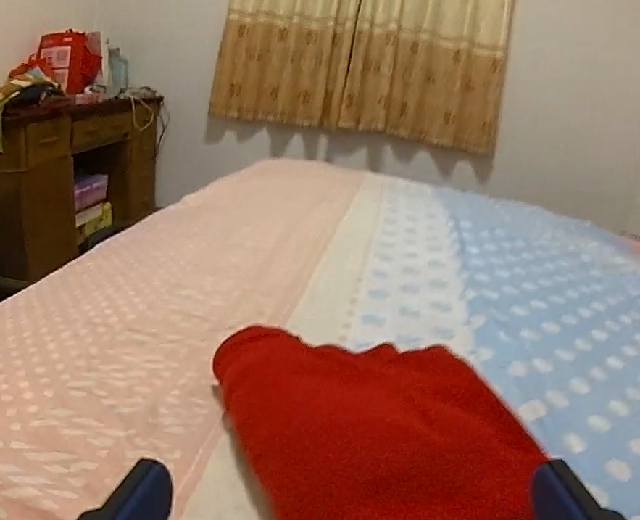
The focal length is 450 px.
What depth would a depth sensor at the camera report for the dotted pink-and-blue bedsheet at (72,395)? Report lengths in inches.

11.6 inches from the camera.

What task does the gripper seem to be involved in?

It seems to be folding or handling a red cloth on a bed.

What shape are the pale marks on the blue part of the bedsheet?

Round dots

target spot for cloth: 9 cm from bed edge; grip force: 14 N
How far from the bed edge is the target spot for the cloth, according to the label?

9 cm

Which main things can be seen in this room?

Bed, folded cloth, desk, curtains, bags

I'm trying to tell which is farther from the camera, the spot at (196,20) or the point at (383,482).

The spot at (196,20) lies farther out.

